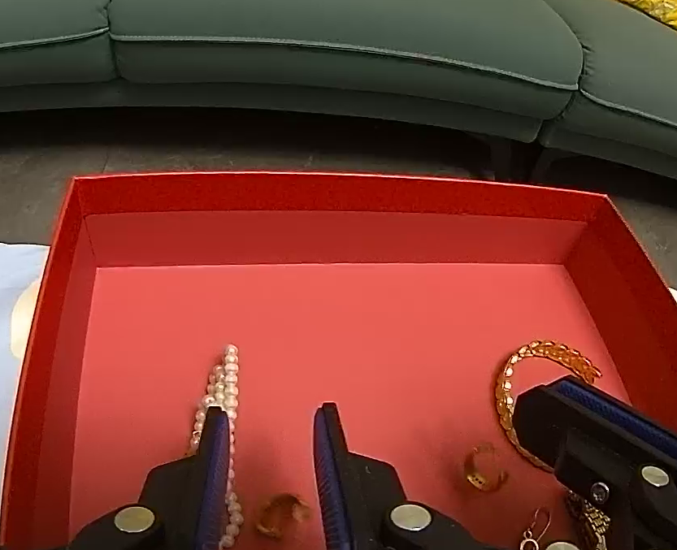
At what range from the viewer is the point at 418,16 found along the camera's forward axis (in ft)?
2.057

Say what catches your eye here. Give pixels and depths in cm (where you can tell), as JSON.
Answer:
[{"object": "small amber ring", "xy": [281, 515]}, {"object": "pearl strand", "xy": [220, 387]}, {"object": "shallow box", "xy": [44, 339], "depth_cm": 12.7}]

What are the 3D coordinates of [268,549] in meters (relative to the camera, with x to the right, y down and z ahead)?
(-0.020, 0.085, 0.139)

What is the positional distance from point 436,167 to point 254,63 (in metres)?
0.481

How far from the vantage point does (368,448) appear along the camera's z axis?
0.556 ft

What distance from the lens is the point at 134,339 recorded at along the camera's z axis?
179mm

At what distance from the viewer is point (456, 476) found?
168mm

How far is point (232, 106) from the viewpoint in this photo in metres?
0.713

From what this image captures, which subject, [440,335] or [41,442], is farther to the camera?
[440,335]

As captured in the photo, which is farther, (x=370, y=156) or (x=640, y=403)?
(x=370, y=156)

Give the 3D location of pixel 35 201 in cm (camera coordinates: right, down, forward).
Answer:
(-52.3, -13.6, 75.9)

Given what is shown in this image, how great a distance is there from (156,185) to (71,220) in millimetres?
34

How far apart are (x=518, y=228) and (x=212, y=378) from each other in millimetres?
155

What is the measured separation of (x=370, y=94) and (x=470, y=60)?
0.159 metres

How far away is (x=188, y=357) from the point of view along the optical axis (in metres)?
0.179

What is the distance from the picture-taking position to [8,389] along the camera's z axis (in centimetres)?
15.3

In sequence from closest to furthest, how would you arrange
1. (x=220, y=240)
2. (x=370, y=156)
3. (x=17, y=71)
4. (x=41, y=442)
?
(x=41, y=442) < (x=220, y=240) < (x=17, y=71) < (x=370, y=156)

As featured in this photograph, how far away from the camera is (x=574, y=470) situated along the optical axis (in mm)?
102
